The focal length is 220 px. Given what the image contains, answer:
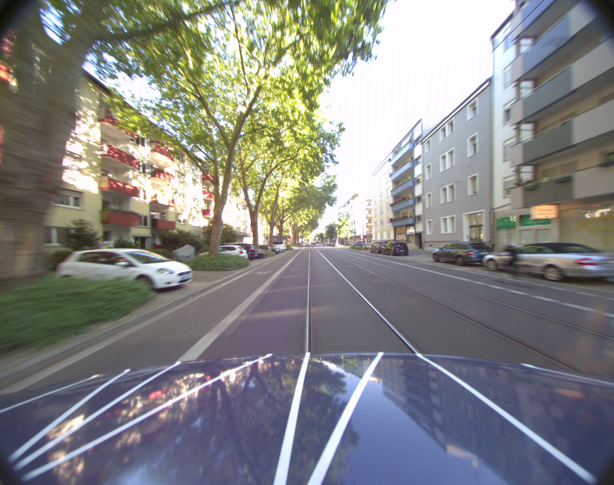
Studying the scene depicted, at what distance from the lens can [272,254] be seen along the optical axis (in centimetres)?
2540

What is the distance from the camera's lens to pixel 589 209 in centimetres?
1171

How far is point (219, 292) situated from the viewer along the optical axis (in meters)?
7.92

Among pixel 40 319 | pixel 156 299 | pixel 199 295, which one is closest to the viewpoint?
pixel 40 319

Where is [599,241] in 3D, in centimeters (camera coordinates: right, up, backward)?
(1529, 15, -1132)

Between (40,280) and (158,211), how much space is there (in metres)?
24.9

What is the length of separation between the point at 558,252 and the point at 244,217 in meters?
66.5

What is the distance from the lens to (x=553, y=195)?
12010mm

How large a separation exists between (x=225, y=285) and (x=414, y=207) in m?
29.4

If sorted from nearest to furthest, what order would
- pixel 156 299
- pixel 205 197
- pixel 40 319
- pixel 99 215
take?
pixel 40 319 → pixel 156 299 → pixel 99 215 → pixel 205 197

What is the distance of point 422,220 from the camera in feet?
95.0

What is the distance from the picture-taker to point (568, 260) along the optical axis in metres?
7.49

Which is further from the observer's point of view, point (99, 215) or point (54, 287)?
point (99, 215)

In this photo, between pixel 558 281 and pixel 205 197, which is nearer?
pixel 558 281

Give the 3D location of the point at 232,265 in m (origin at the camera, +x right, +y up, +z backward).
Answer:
(-4.61, -1.26, -13.15)

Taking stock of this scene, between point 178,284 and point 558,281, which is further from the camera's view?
point 558,281

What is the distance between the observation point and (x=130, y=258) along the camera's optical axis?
8.27m

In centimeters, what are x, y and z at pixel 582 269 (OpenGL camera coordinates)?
(908, -80, -714)

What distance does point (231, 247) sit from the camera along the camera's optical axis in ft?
56.4

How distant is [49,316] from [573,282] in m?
15.0

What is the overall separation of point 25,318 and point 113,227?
69.5 ft

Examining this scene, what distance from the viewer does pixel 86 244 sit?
1380 centimetres

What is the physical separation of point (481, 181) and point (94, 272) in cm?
2544
